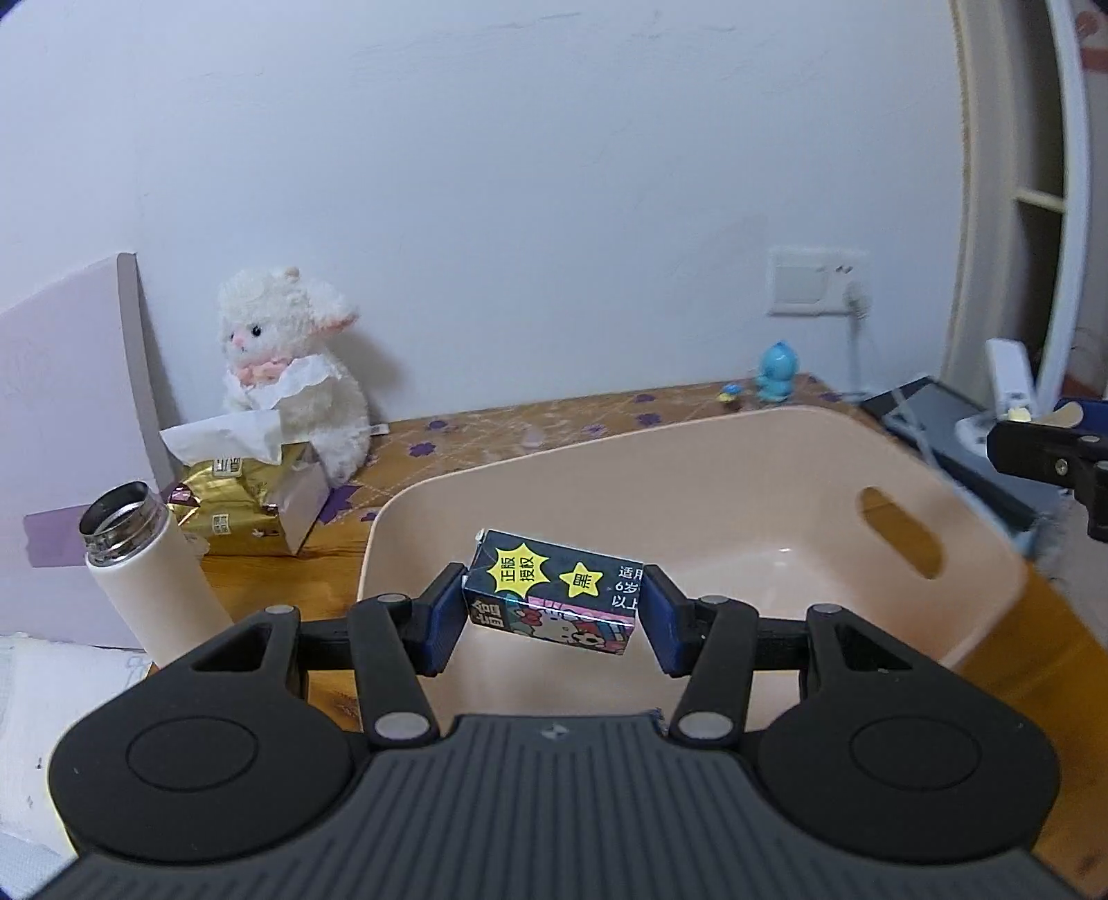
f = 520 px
Question: Where is the small dark cartoon box at (554, 599) relative to the beige plastic bin at (761, 443) in the image, left or right?
(1) left (2) right
Answer: 1

Question: The small dark cartoon box at (554, 599) doesn't move, so does the white thermos have to travel farther from the camera or closer to the camera to get to it?
(1) farther (2) closer
Answer: 2

Question: Going by the photo, to move the blue figurine to where the gold tissue pack is, would you go right or left?
(1) left (2) right
Answer: 1

Question: Horizontally in the photo, is the path from the white plush lamb to the small dark cartoon box at (554, 599) to the right or to the left?
(1) right (2) left
Answer: 1

Question: Against the blue figurine, is the gold tissue pack nearer to or farther from the camera? Choose closer or farther.
(1) closer (2) farther
Answer: 1

Question: The white thermos stays put; if you carried the blue figurine there, would you move it right or left across the image?
(1) left (2) right
Answer: 1

Question: If the robot picked up the blue figurine and set it down at the beige plastic bin at (761, 443), would the object move farther from the camera or closer to the camera?
(1) farther (2) closer
Answer: 2

